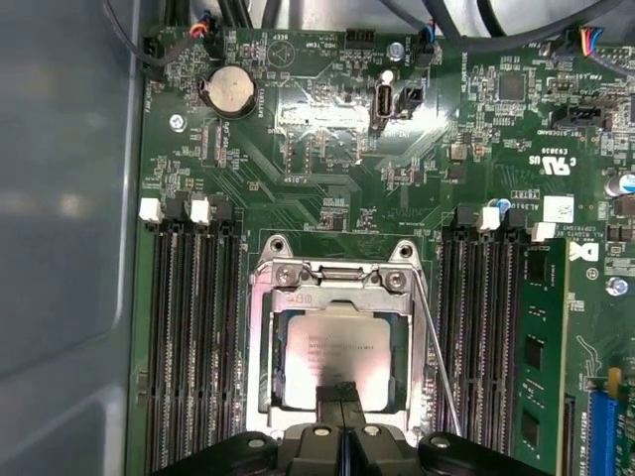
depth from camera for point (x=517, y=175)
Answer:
Seen from the camera, point (x=517, y=175) lies at a depth of 171 millimeters.
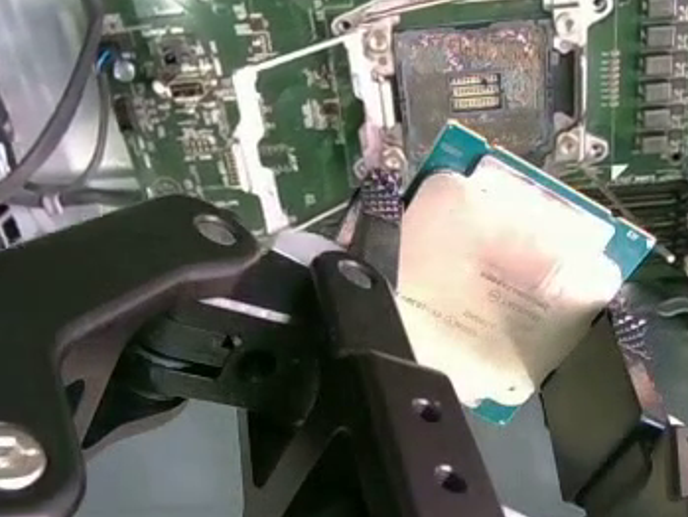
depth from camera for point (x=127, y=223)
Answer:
Seen from the camera, point (x=127, y=223) lies at a depth of 99 millimeters.
